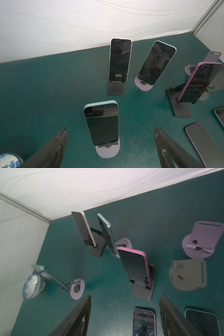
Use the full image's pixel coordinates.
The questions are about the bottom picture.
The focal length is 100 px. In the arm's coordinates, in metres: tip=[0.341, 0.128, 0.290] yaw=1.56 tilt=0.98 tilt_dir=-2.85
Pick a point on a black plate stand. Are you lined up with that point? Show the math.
Black plate stand: at (142, 293)
Going straight down, the gripper lands at: (158, 296)
Gap right in the picture ≈ -0.051 m
Gap up in the picture ≈ 0.009 m
Picture right, in the arm's axes = (cos(yaw), sin(yaw)) = (cos(1.56), sin(1.56)) = (0.011, 1.000)
Picture up, in the arm's axes = (-sin(yaw), cos(yaw)) = (-1.000, 0.011)
Move = gap right · picture right + gap up · picture up = -0.051 · (0.011, 1.000) + 0.009 · (-1.000, 0.011) = (-0.010, -0.051) m
Target = tip + move = (0.341, 0.128) + (-0.010, -0.051) = (0.331, 0.077) m
Length of the move = √((-0.010)² + (-0.051)²) = 0.052 m
Lined up (within 0.02 m)? 0.052 ≥ 0.02, so no
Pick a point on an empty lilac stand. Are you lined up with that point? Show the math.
Empty lilac stand: at (204, 238)
Going straight down, the gripper lands at: (158, 296)
Gap right in the picture ≈ 0.141 m
Gap up in the picture ≈ 0.127 m
Picture right, in the arm's axes = (cos(yaw), sin(yaw)) = (cos(1.56), sin(1.56)) = (0.011, 1.000)
Picture up, in the arm's axes = (-sin(yaw), cos(yaw)) = (-1.000, 0.011)
Move = gap right · picture right + gap up · picture up = 0.141 · (0.011, 1.000) + 0.127 · (-1.000, 0.011) = (-0.125, 0.142) m
Target = tip + move = (0.341, 0.128) + (-0.125, 0.142) = (0.216, 0.270) m
Length of the move = √((-0.125)² + 0.142²) = 0.189 m
Lined up (within 0.02 m)? 0.189 ≥ 0.02, so no
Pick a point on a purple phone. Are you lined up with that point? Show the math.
Purple phone: at (136, 266)
Going straight down, the gripper lands at: (158, 296)
Gap right in the picture ≈ -0.027 m
Gap up in the picture ≈ 0.065 m
Picture right, in the arm's axes = (cos(yaw), sin(yaw)) = (cos(1.56), sin(1.56)) = (0.011, 1.000)
Picture up, in the arm's axes = (-sin(yaw), cos(yaw)) = (-1.000, 0.011)
Move = gap right · picture right + gap up · picture up = -0.027 · (0.011, 1.000) + 0.065 · (-1.000, 0.011) = (-0.065, -0.026) m
Target = tip + move = (0.341, 0.128) + (-0.065, -0.026) = (0.276, 0.102) m
Length of the move = √((-0.065)² + (-0.026)²) = 0.070 m
Lined up (within 0.02 m)? 0.070 ≥ 0.02, so no
